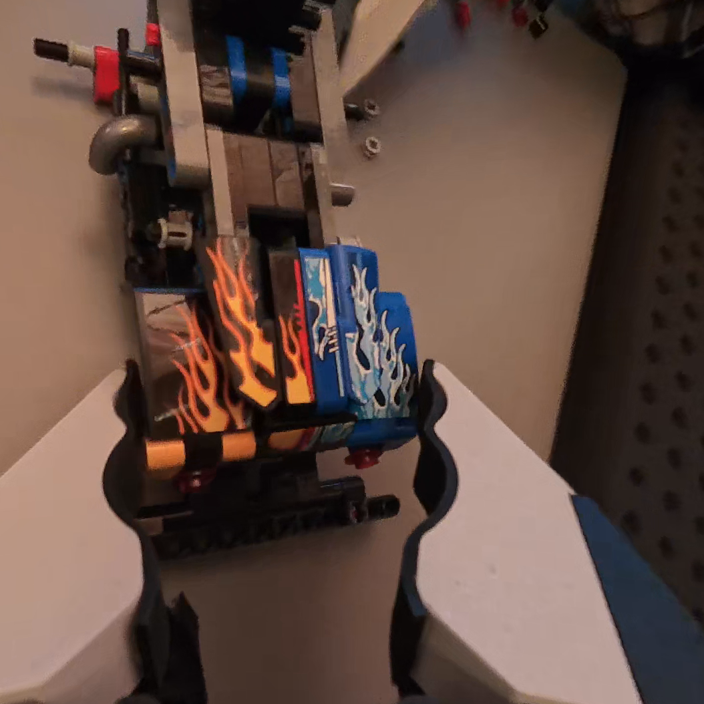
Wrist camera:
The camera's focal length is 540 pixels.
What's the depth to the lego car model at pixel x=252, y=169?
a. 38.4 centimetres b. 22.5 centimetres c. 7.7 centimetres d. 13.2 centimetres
d.
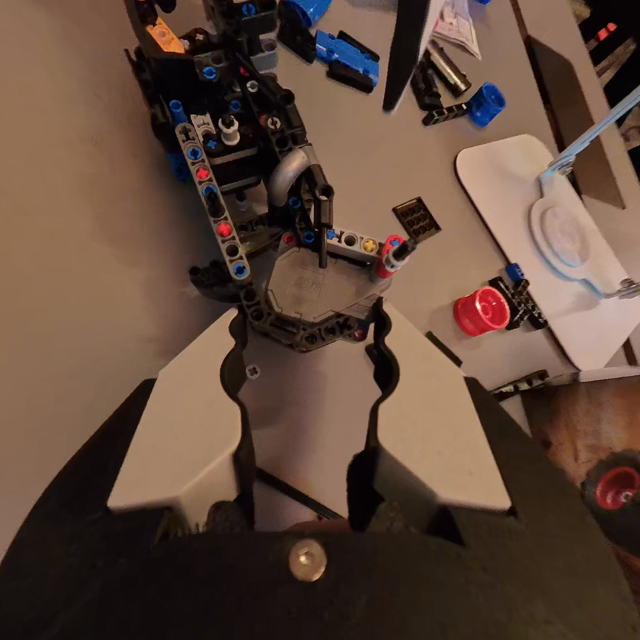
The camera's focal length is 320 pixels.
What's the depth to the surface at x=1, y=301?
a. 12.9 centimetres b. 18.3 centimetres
a.
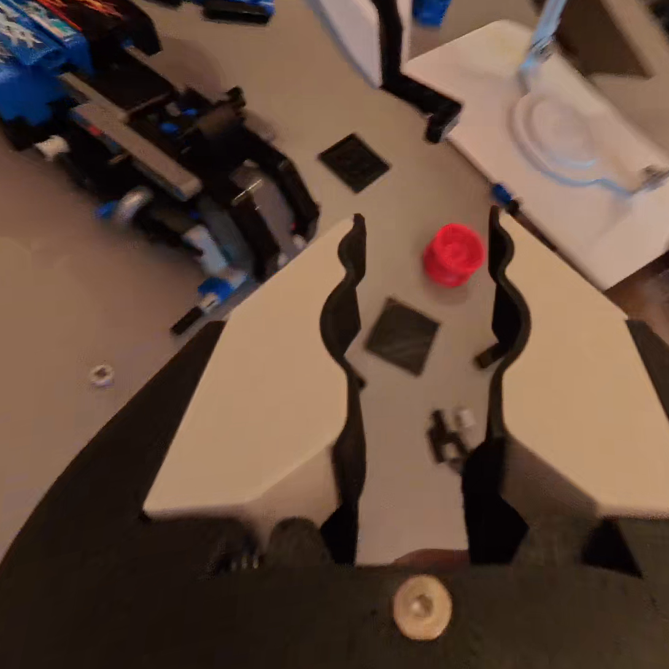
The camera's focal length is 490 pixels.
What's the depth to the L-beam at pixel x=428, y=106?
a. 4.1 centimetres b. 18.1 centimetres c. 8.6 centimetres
b.
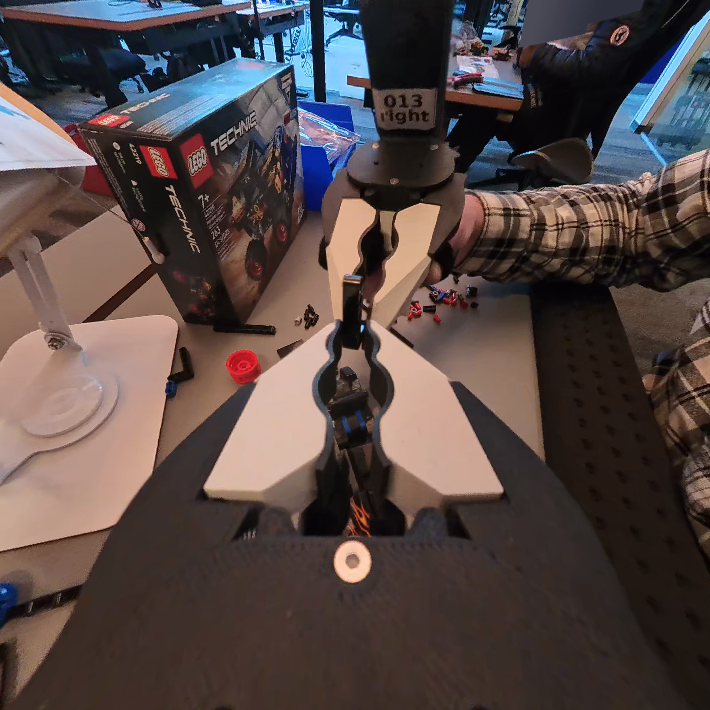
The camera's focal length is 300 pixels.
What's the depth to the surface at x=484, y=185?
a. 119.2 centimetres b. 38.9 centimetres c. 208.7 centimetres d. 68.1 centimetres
c.
